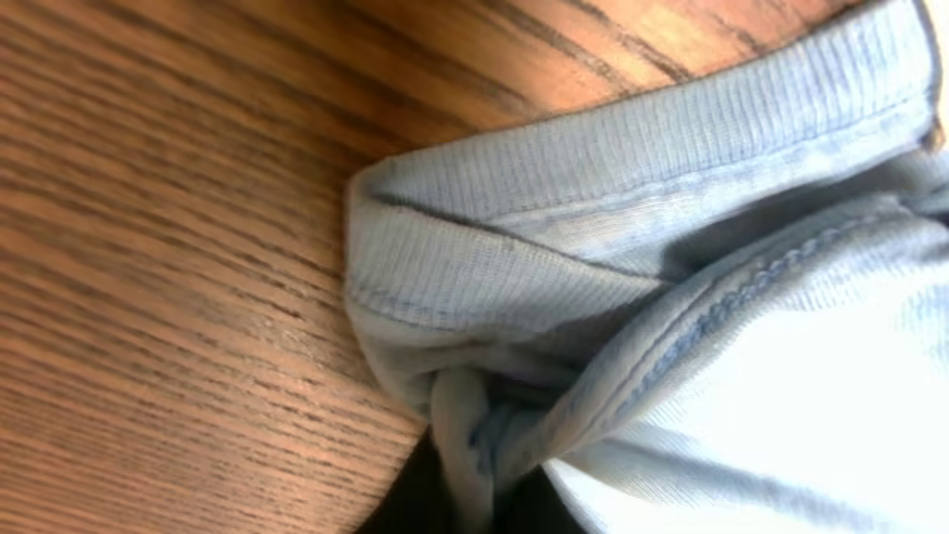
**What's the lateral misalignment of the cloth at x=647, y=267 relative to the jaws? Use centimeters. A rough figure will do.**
3 centimeters right, roughly.

